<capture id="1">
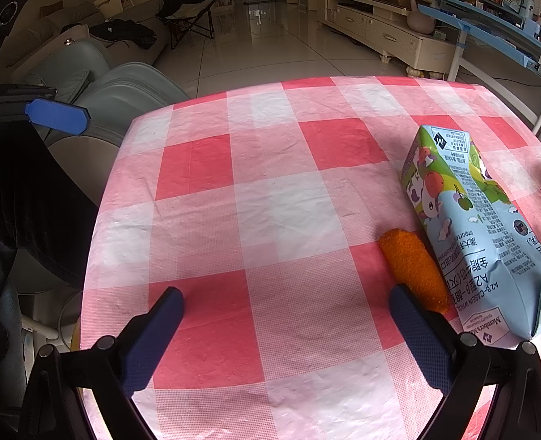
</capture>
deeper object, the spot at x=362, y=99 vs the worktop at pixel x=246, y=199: the spot at x=362, y=99
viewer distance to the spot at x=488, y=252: 3.0 in
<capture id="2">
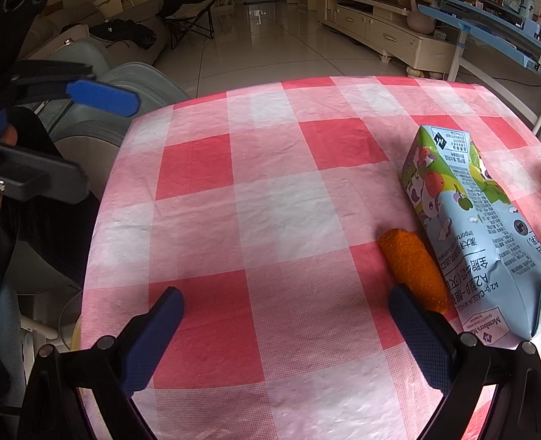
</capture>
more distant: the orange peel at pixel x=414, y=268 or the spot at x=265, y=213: the spot at x=265, y=213
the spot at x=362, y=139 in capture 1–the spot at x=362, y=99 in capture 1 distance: 2.6 in
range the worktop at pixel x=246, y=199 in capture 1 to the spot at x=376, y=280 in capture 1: 3.4 in
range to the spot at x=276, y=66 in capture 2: 50.9 in
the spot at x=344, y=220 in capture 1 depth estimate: 5.3 in
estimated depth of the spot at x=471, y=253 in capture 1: 3.1 in
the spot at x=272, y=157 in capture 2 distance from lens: 6.6 in
